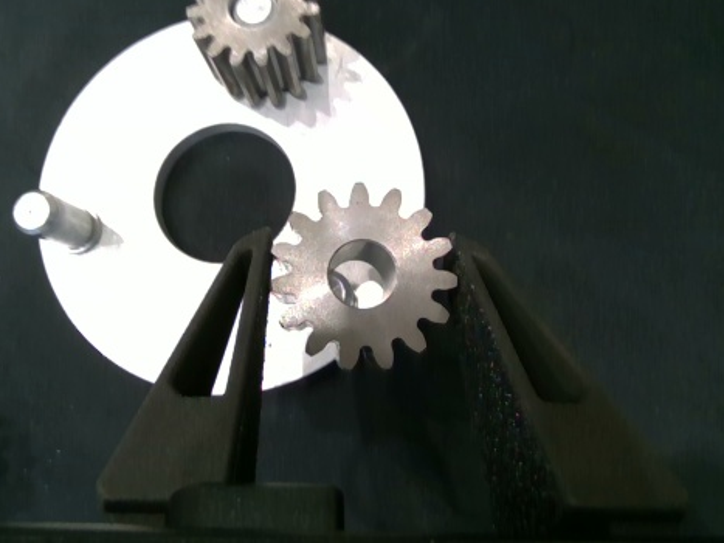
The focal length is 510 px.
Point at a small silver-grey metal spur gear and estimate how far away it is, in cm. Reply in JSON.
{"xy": [363, 247], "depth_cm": 11.9}
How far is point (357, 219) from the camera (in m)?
0.114
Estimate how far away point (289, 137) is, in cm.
17.9
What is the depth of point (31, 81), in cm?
19.9
